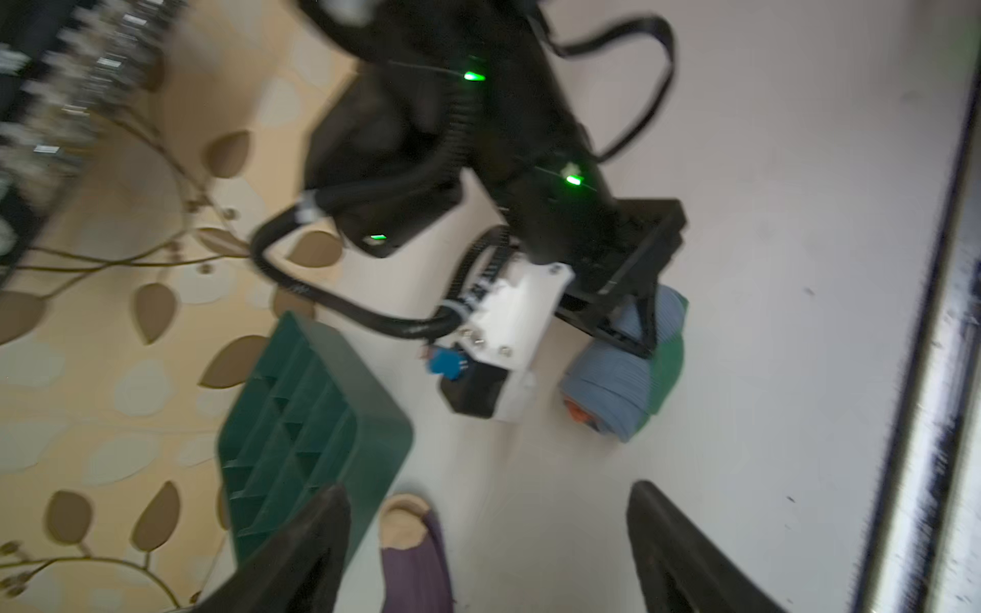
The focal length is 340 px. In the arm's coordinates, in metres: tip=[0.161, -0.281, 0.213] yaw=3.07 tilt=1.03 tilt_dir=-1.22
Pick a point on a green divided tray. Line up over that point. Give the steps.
Green divided tray: pixel (314, 428)
Going straight down, the gripper lands at: (646, 482)
Gap right in the picture ≈ -0.379 m
Gap up in the picture ≈ 0.056 m
Picture right, in the arm's axes = (cos(yaw), sin(yaw)) = (cos(3.07), sin(3.07)) = (-0.997, 0.072)
Picture up, in the arm's axes = (-sin(yaw), cos(yaw)) = (-0.072, -0.997)
Move = gap right · picture right + gap up · picture up = -0.379 · (-0.997, 0.072) + 0.056 · (-0.072, -0.997) = (0.374, -0.083) m
New position = tip + move = (0.161, -0.281) + (0.374, -0.083) = (0.535, -0.364) m
Length of the move = √(0.374² + (-0.083)²) = 0.383 m
Lined up before the move (within 0.02 m)? 0.383 ≥ 0.02, so no
